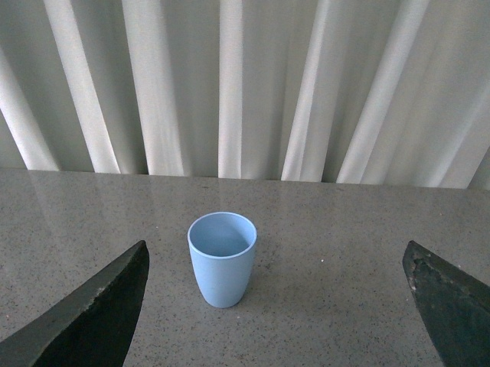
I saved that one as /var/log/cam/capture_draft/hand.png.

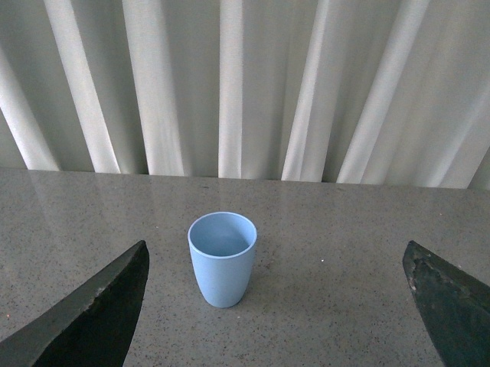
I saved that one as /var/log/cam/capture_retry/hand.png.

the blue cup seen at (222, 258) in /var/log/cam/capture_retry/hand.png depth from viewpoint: 30.9 cm
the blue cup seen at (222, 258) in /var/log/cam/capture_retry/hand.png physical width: 7.0 cm
